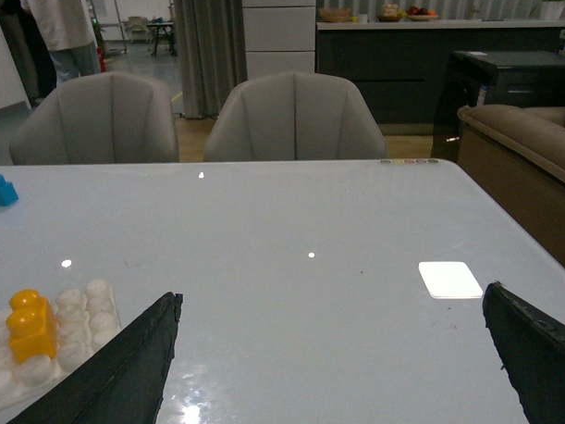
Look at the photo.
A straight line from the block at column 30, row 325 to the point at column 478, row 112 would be 1.71 m long.
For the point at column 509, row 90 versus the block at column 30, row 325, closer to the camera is the block at column 30, row 325.
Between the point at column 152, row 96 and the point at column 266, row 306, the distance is 0.72 m.
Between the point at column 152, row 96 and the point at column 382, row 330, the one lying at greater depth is the point at column 152, row 96.
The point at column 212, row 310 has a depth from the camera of 0.47 m.
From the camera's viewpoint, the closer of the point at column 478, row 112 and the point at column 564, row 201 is the point at column 564, row 201.
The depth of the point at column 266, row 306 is 0.47 m.
